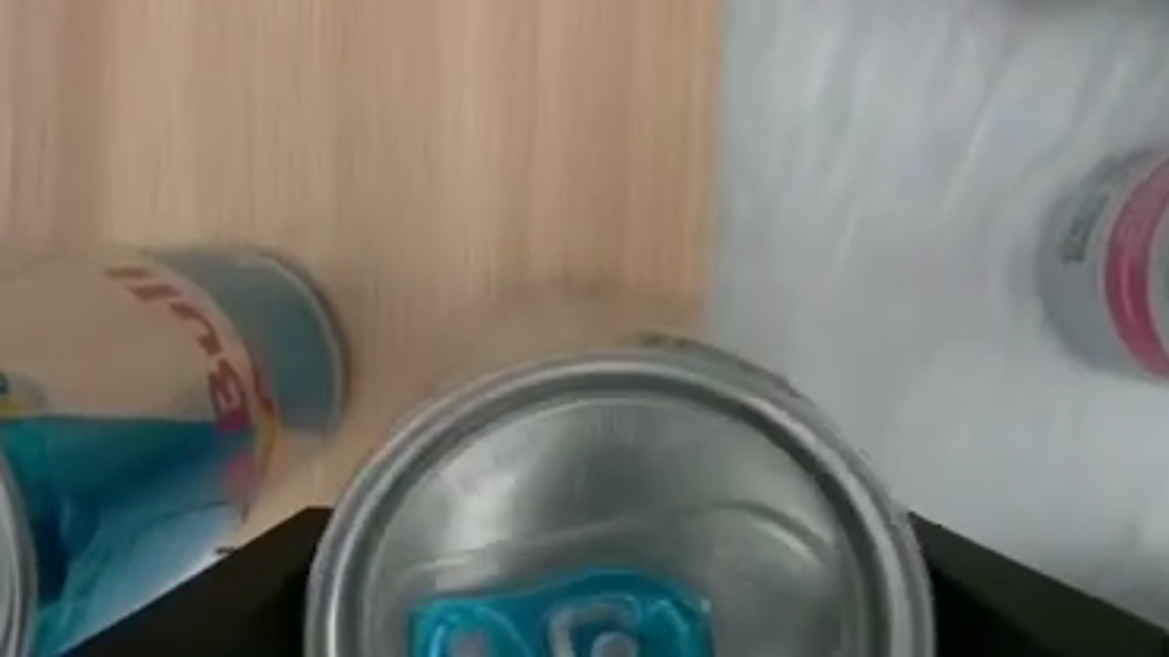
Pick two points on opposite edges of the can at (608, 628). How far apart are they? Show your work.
Real span ≈ 5.0 cm
Endpoints: (308, 628), (930, 628)
Span in the image = 930 - 308 = 622 px
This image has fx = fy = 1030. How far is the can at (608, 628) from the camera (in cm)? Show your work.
Distance = focal length × real span / span in the image = 1030 × 5.0 / 622 = 8.3 cm
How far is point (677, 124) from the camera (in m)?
0.203
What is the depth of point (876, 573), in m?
0.082
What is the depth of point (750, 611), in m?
0.083
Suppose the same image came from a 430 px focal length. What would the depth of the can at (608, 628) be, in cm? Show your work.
Distance = focal length × real span / span in the image = 430 × 5.0 / 622 = 3.5 cm
